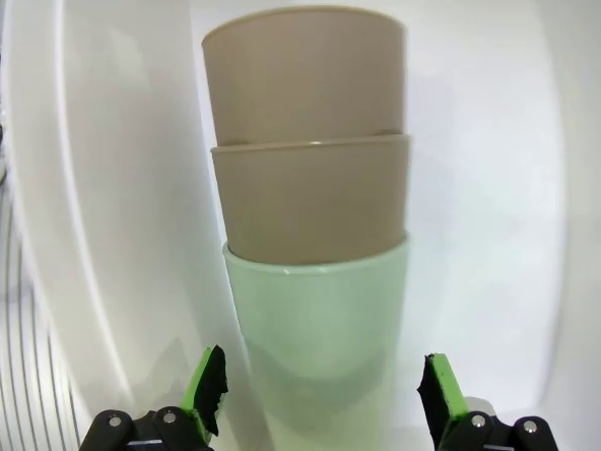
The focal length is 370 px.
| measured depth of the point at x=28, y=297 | 431 mm. |
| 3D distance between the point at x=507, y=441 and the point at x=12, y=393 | 618 mm. |
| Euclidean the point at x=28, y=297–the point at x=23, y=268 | 47 mm. |
